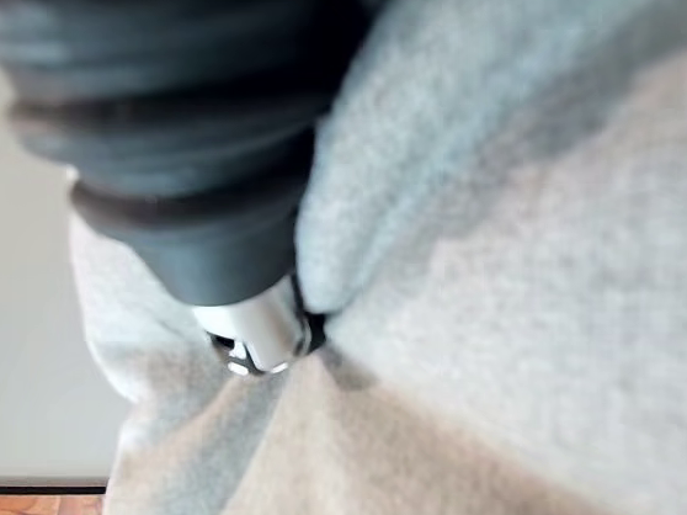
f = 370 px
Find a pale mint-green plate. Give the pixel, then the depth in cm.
not in view
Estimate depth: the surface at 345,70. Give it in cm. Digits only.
6
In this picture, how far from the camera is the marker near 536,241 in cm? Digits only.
no marker visible
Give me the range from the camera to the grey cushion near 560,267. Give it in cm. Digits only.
6
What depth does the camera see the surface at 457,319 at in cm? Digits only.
7
